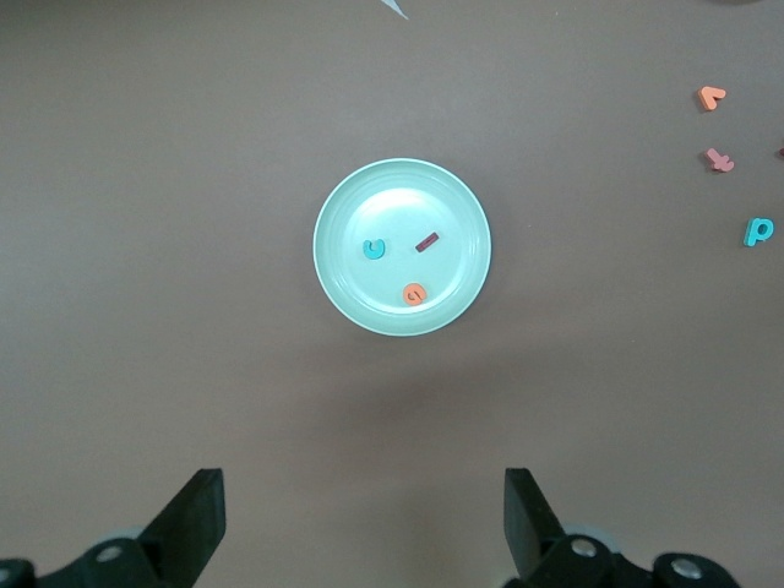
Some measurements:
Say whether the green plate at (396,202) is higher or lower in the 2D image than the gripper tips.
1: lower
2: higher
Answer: 2: higher
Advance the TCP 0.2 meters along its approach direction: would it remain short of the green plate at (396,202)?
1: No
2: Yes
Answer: 2: Yes
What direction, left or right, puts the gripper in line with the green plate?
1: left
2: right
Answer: 2: right
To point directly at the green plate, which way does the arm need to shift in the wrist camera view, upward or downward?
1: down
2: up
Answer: 2: up
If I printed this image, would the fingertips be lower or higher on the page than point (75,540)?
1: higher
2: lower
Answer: 1: higher
